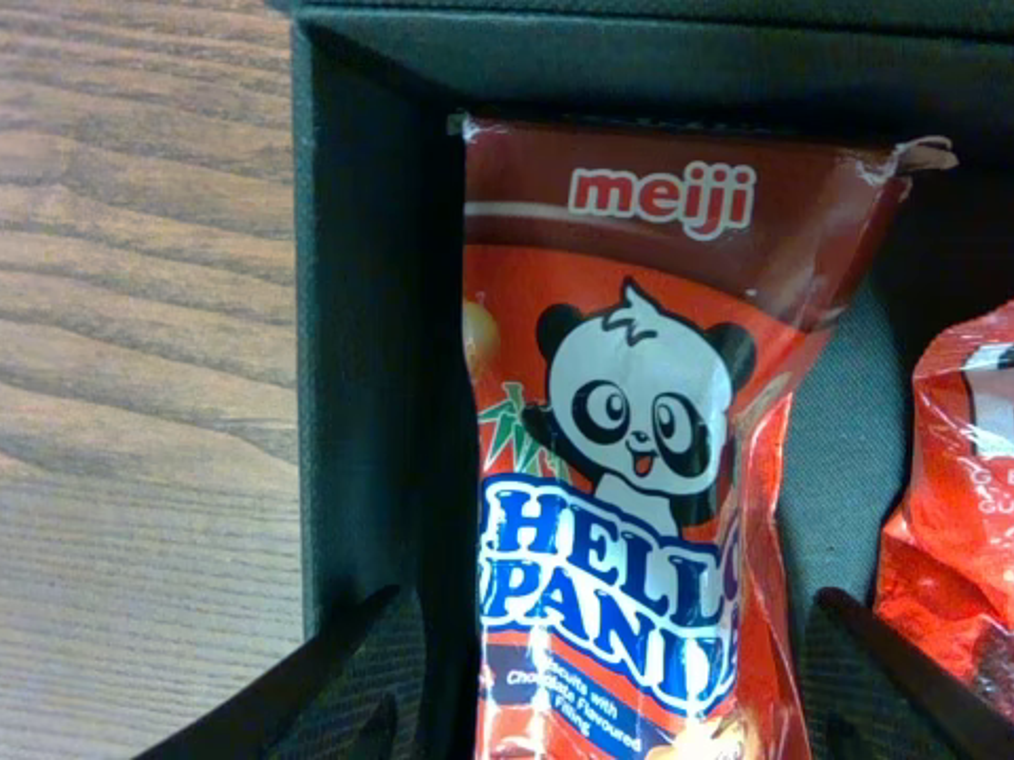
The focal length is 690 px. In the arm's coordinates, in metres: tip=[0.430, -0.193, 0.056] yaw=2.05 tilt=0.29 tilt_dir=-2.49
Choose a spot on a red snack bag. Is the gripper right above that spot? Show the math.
Red snack bag: at (670, 250)
Where the gripper would land: (601, 618)
Error right in the image ≈ 0.008 m
Error up in the image ≈ 0.051 m
Image right, in the arm's axes = (cos(yaw), sin(yaw)) = (cos(2.05), sin(2.05)) = (-0.461, 0.887)
Image up, in the arm's axes = (-sin(yaw), cos(yaw)) = (-0.887, -0.461)
Move = error right × image right + error up × image up = 0.008 × (-0.461, 0.887) + 0.051 × (-0.887, -0.461) = (-0.049, -0.016) m
Target = tip + move = (0.430, -0.193) + (-0.049, -0.016) = (0.381, -0.209) m
Length of the move = √((-0.049)² + (-0.016)²) = 0.052 m
Lined up (within 0.02 m)? 0.052 ≥ 0.02, so no
